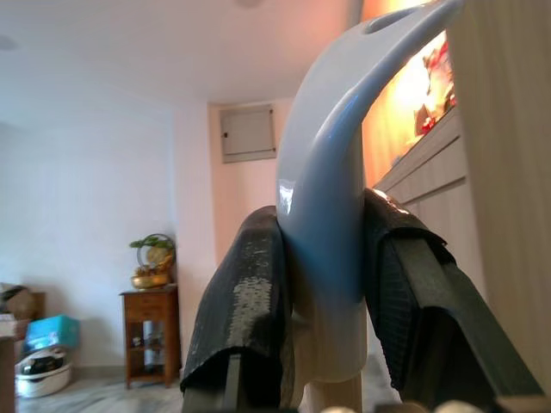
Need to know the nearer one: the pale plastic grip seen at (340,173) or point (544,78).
pale plastic grip seen at (340,173)

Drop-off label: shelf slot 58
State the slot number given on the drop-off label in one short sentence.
The drop-off label gives slot 58.

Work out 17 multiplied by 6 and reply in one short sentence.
17 multiplied by 6 is 102.

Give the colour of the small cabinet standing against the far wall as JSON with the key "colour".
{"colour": "brown"}

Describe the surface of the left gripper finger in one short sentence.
The left gripper finger is black with a worn, greyish scuffed patch.

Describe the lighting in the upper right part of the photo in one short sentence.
A warm orange glow lights the upper right part of the photo.

